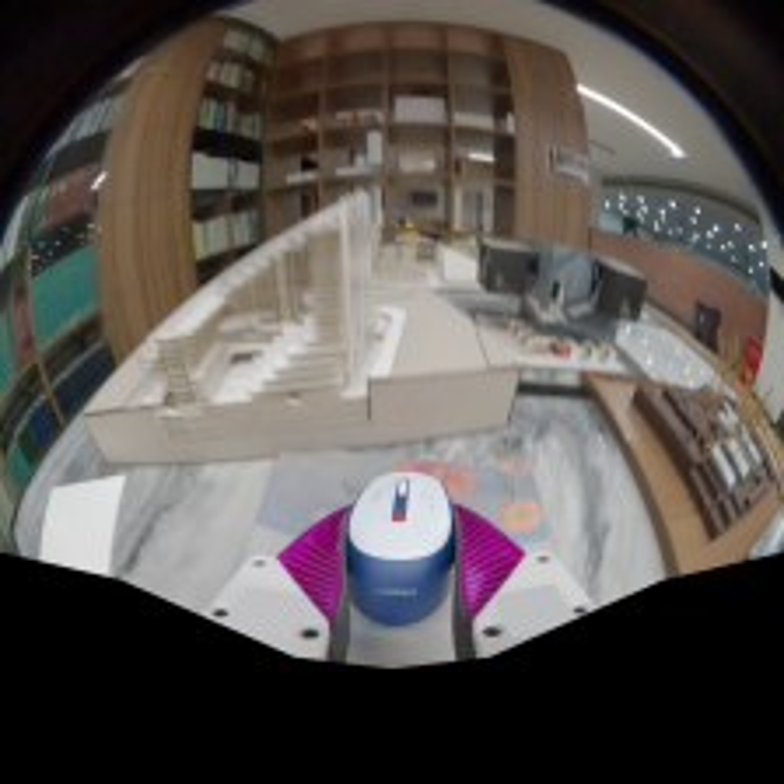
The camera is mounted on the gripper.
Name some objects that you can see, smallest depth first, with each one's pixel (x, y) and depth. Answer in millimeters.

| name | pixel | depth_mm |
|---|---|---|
| white architectural model | [302, 341] | 268 |
| colorful printed mat | [302, 488] | 275 |

